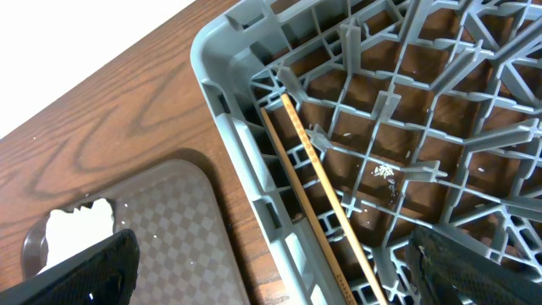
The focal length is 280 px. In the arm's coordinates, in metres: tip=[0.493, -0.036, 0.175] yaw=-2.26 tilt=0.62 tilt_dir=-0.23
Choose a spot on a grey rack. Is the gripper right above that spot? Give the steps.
Grey rack: pixel (249, 47)
Where the gripper would land: (324, 209)
Error right in the image: about -0.056 m
Error up in the image: about 0.142 m
Image right, in the arm's axes = (cos(yaw), sin(yaw)) = (cos(-2.26), sin(-2.26)) = (-0.636, -0.772)
Image up, in the arm's axes = (-sin(yaw), cos(yaw)) = (0.772, -0.636)
Move = error right * image right + error up * image up = -0.056 * (-0.636, -0.772) + 0.142 * (0.772, -0.636) = (0.145, -0.047) m
Target = tip + move = (0.493, -0.036) + (0.145, -0.047) = (0.638, -0.083) m
Length of the move = sqrt(0.145^2 + (-0.047)^2) = 0.152 m
Lined up (within 0.02 m)? 0.152 >= 0.02, so no
